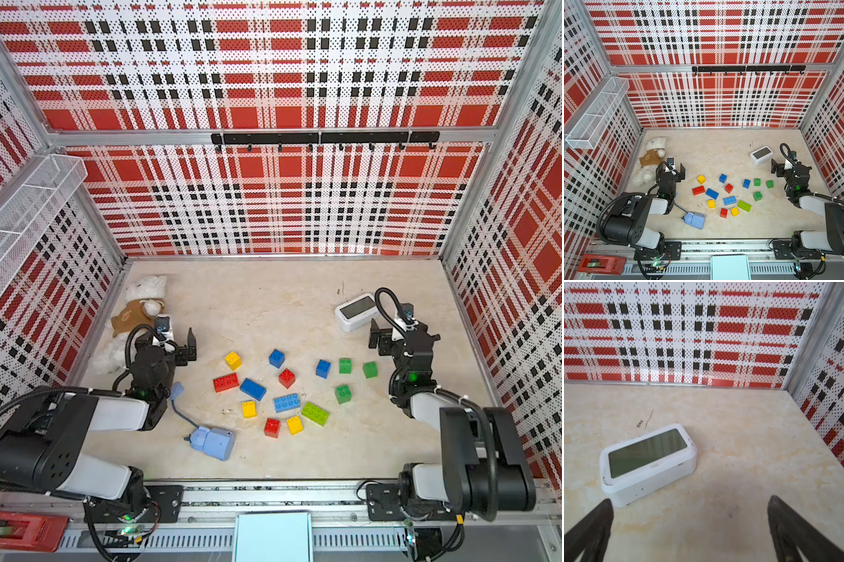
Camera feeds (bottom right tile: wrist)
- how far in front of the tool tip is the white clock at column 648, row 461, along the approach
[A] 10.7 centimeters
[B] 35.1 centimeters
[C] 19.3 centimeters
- A
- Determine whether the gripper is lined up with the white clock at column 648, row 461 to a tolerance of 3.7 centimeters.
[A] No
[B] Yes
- A
